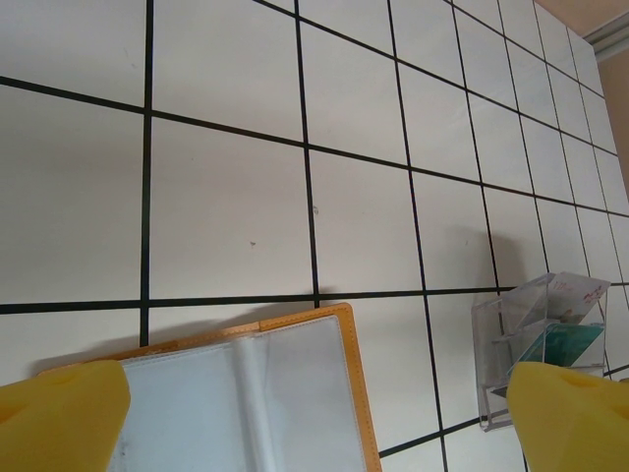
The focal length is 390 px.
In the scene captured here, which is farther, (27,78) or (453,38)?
(453,38)

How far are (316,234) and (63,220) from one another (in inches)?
5.42

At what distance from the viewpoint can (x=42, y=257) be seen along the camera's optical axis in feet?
0.544

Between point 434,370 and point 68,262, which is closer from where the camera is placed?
point 68,262

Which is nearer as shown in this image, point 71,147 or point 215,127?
point 71,147

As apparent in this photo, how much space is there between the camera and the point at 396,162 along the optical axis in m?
0.306

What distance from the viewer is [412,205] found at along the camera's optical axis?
0.307m

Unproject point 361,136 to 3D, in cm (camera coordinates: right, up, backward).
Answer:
(3.6, 7.6, -29.0)

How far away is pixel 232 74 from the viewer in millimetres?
237

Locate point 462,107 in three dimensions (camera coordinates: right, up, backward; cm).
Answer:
(14.6, 12.8, -37.8)

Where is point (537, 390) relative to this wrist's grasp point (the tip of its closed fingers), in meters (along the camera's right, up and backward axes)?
(0.047, 0.001, 0.010)

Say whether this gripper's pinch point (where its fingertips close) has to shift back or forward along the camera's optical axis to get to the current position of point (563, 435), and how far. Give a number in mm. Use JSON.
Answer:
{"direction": "back", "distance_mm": 19}

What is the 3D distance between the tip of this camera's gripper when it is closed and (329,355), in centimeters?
14.0

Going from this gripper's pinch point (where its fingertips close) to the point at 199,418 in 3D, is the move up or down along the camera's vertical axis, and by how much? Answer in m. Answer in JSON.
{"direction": "down", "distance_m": 0.052}

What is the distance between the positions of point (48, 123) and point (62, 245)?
0.057 metres

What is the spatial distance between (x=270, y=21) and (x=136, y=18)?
0.090 m

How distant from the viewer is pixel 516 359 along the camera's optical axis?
0.950 feet

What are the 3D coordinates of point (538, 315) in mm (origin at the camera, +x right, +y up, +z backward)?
(166, -57, -284)

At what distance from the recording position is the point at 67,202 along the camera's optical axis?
17.5 centimetres

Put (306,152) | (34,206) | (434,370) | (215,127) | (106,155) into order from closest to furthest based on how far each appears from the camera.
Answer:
1. (34,206)
2. (106,155)
3. (215,127)
4. (306,152)
5. (434,370)

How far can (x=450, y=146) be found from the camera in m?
0.353

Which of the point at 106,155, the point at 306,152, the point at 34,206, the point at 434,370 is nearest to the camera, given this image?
the point at 34,206

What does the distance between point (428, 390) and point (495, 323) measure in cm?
8.5

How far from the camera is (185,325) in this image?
0.193 metres

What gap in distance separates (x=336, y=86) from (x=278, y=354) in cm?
19.4

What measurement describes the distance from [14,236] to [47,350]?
0.050m

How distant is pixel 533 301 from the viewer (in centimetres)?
29.1
